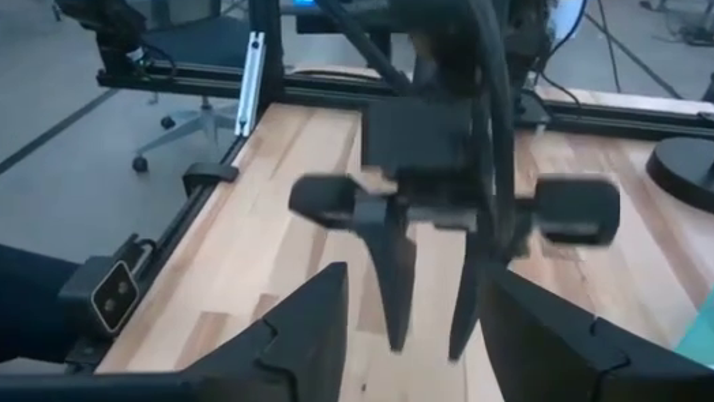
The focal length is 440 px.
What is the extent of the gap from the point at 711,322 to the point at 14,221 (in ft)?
6.91

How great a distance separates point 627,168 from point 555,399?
2.063 ft

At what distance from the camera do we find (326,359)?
0.08 meters

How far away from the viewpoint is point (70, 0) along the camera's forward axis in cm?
63.1

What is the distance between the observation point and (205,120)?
7.107 ft

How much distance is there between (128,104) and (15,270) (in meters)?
2.13

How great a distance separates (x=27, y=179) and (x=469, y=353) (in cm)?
220.4

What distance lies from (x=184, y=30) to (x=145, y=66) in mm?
1464

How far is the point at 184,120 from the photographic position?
2.30 meters

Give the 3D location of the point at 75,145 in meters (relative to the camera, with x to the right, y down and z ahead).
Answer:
(-1.373, -0.272, 2.182)

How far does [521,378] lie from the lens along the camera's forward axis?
8.1 cm

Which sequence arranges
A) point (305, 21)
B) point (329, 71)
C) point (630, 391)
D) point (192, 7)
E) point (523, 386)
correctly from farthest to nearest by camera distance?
point (192, 7), point (305, 21), point (329, 71), point (523, 386), point (630, 391)

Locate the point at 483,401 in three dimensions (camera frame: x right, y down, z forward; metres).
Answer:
(0.093, 0.148, 0.321)

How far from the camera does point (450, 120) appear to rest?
19.9 cm

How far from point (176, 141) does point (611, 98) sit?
2.00 metres

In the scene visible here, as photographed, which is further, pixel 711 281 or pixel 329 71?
pixel 329 71

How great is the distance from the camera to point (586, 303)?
1.312 feet

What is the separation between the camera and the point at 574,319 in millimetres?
72

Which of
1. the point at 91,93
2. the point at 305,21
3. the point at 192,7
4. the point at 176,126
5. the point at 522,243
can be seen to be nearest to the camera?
the point at 522,243

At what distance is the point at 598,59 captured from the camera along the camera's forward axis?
3.49 meters

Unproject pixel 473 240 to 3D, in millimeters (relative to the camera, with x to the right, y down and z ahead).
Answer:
(63, 21, 238)
